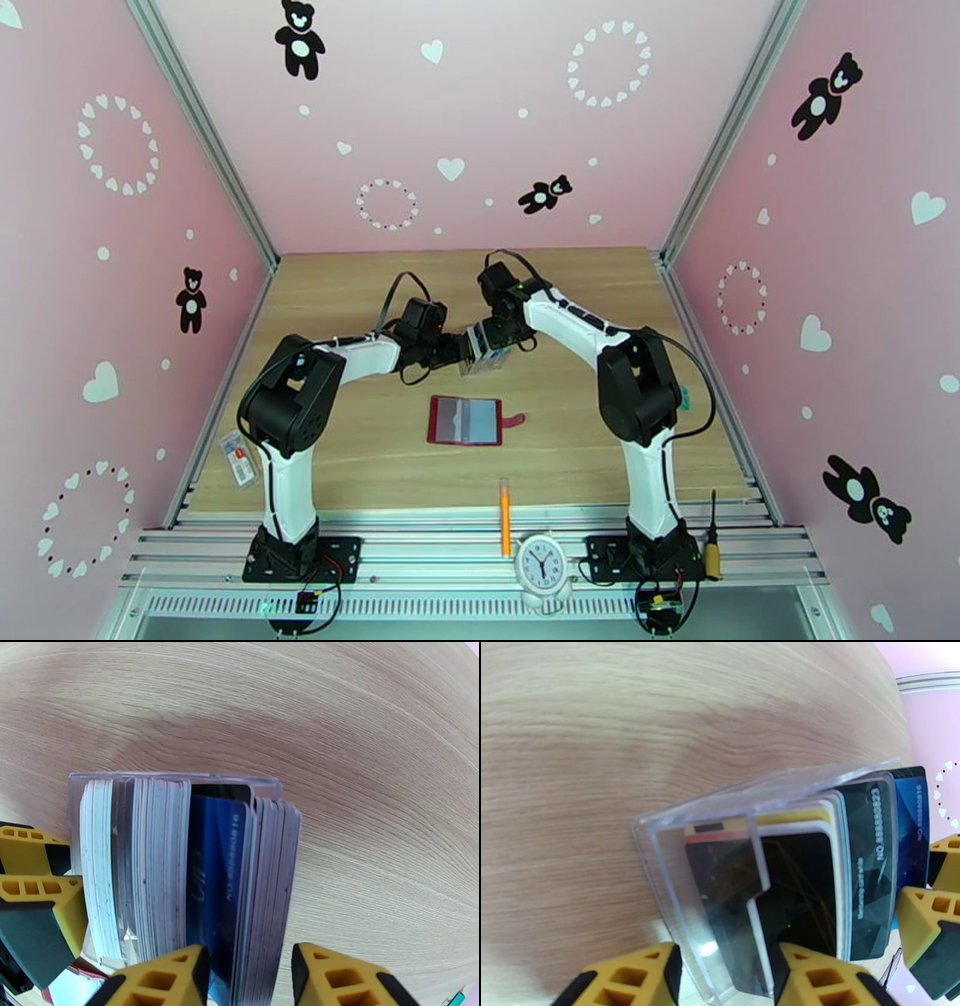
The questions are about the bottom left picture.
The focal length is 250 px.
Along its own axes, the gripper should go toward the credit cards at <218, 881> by 0.5 in to the left and 1.2 in up.
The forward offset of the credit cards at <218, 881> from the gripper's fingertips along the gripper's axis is 0.4 in.
